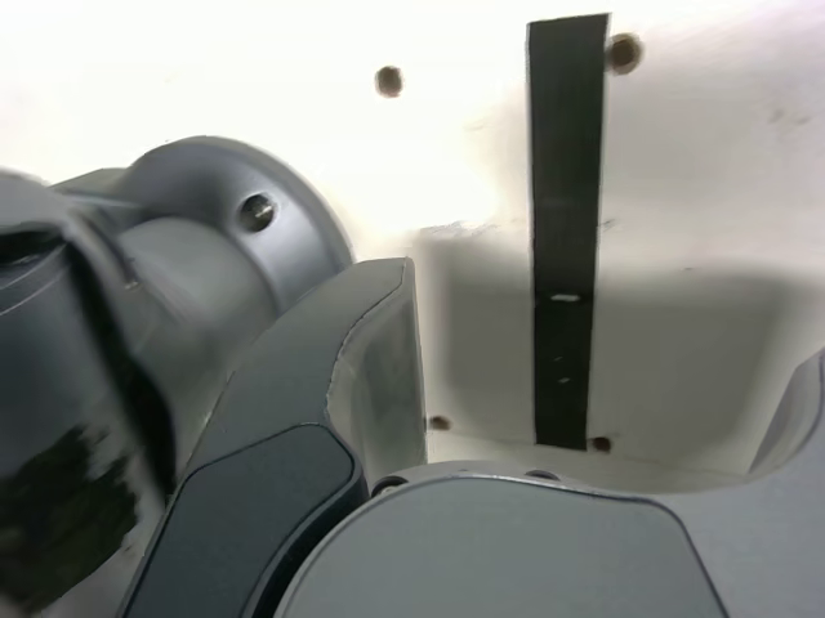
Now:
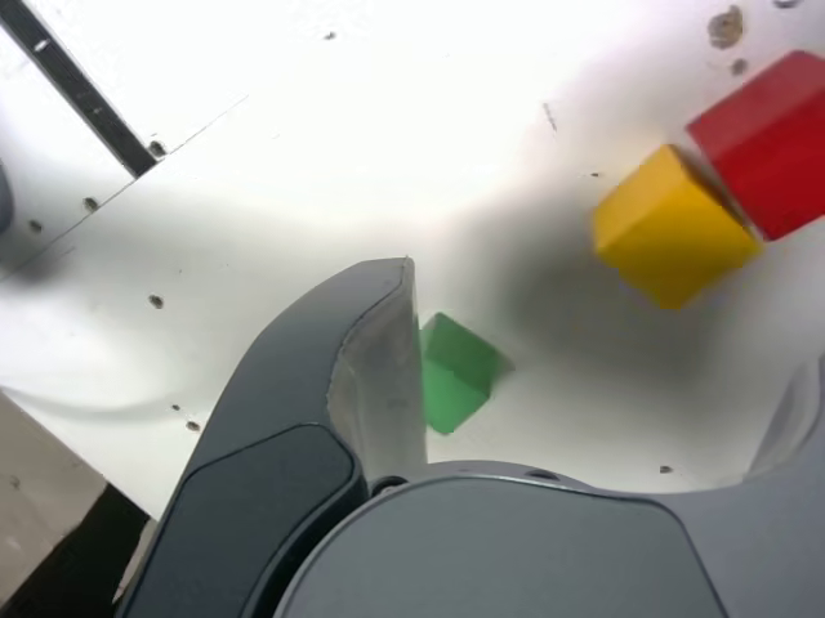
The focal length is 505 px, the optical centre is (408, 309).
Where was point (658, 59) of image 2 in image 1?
out of view
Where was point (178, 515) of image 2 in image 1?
on the gripper
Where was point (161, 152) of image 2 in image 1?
[603, 449]
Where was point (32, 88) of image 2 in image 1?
[497, 315]
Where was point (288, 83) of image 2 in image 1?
out of view
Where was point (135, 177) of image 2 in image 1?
[537, 442]
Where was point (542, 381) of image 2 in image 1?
out of view
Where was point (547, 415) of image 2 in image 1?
out of view
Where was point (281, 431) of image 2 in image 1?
on the gripper
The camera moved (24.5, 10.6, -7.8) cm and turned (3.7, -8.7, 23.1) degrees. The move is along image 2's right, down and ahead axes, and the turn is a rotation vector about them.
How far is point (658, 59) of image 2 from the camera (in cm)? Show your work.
Match in image 1: out of view, so can't triangulate
Depth ≈ 18.4 cm
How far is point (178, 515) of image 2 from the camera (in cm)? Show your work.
Match in image 1: it moves with the camera, so can't triangulate
Depth ≈ 6.7 cm
